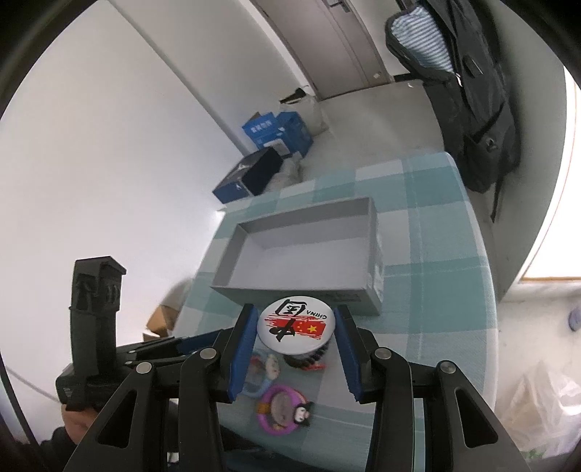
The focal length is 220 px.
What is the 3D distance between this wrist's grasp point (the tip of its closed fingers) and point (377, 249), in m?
0.11

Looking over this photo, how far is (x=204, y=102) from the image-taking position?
1.08 metres

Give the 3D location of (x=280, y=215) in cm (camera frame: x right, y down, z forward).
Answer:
(-1.9, -4.3, 26.3)

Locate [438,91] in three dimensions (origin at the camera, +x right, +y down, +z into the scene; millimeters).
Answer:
(255, -288, 262)

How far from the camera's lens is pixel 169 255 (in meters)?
0.98

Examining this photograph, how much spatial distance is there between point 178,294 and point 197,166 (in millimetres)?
692

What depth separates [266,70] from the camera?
4.933 feet

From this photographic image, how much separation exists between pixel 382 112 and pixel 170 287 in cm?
176.6

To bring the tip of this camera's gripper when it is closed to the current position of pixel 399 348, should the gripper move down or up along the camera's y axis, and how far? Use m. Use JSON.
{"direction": "down", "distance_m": 0.048}

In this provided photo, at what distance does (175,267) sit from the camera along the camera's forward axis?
1.01m

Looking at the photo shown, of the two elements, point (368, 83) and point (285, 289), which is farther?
point (368, 83)

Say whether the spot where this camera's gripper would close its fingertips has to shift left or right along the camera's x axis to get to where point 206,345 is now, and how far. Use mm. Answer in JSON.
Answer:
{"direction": "left", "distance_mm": 93}

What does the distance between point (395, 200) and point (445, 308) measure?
0.501 feet

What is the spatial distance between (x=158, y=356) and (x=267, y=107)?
1862mm

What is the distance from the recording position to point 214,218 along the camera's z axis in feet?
3.92

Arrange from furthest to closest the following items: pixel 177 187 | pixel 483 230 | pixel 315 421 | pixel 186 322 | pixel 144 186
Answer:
pixel 177 187
pixel 144 186
pixel 483 230
pixel 186 322
pixel 315 421

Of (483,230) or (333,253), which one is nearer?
(333,253)

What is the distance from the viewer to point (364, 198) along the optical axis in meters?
0.20

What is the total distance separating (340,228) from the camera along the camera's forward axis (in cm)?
25.4

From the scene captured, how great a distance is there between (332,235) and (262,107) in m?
1.68

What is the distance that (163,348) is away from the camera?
179 mm

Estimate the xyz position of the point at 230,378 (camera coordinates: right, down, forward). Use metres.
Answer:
(-0.023, 0.044, 0.067)

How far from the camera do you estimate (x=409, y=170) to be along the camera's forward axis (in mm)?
277

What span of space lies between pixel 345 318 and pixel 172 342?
182mm

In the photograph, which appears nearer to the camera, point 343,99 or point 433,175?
point 433,175

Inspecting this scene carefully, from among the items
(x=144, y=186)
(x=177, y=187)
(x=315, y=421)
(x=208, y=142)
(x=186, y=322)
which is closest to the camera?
(x=315, y=421)

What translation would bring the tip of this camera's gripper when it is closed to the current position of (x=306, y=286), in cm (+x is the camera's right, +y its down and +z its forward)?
(1.0, 0.3, 12.7)
